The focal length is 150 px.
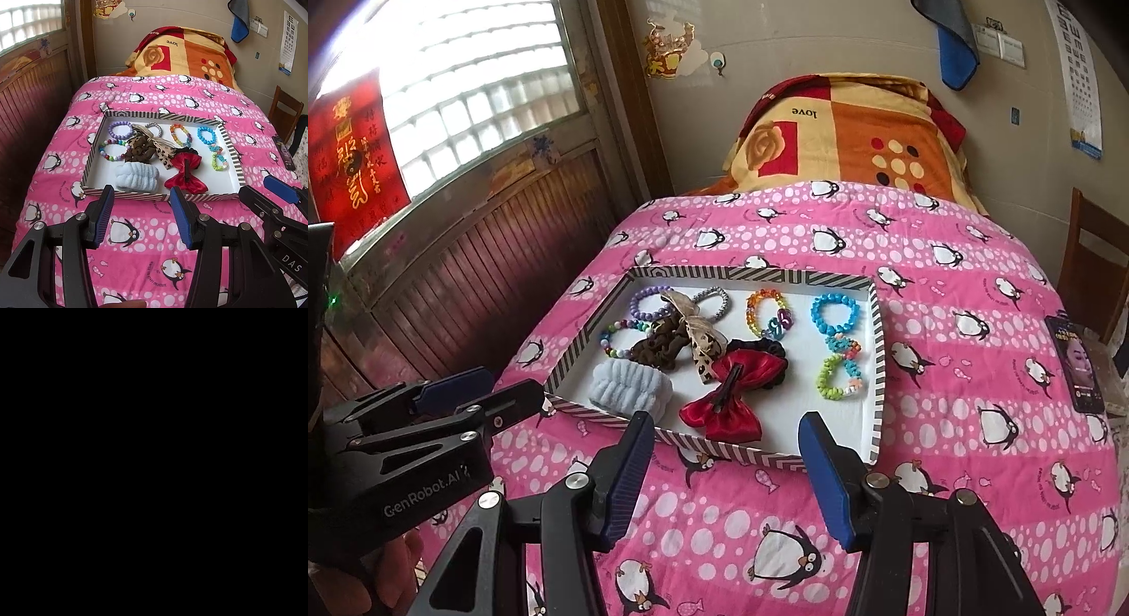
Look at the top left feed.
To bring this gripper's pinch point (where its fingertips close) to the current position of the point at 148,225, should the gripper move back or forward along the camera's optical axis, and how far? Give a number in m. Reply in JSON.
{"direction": "forward", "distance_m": 0.106}

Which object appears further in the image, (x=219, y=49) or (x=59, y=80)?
(x=219, y=49)

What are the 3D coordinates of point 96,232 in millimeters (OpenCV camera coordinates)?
(-30, 43, 67)

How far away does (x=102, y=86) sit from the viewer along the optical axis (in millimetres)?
493

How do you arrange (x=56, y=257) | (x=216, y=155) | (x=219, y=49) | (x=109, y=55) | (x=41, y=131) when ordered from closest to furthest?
(x=56, y=257)
(x=216, y=155)
(x=41, y=131)
(x=219, y=49)
(x=109, y=55)

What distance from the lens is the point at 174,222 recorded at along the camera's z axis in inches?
9.61

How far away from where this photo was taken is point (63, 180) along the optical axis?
0.869 feet

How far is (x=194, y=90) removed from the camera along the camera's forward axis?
516 millimetres

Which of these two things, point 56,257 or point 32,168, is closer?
point 56,257

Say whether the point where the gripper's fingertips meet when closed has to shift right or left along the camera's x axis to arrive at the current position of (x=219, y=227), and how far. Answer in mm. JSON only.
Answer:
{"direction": "right", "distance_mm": 49}

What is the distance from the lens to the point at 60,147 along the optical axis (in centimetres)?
31.1

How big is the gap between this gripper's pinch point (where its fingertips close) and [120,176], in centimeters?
12.0

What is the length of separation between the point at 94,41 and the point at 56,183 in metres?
0.811

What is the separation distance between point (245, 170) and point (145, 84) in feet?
1.508

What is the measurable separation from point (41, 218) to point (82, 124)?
0.265 metres

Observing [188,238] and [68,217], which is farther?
[68,217]

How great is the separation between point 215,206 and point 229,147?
156 millimetres

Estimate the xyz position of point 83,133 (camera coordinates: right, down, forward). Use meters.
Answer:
(-0.186, -0.056, 0.352)

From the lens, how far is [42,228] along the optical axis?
56mm

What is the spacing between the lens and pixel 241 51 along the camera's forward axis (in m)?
0.616

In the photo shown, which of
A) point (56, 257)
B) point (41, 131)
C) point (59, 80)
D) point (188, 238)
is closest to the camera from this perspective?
point (188, 238)

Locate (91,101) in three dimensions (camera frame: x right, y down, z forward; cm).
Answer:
(-20.4, -17.5, 42.8)

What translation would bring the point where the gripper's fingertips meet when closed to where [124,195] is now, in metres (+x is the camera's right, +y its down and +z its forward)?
(-0.040, 0.035, 0.112)

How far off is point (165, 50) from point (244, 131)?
1.615 feet

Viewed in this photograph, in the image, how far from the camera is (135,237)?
219 mm

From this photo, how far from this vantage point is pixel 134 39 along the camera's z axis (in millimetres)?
622

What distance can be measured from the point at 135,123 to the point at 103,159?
0.466 feet
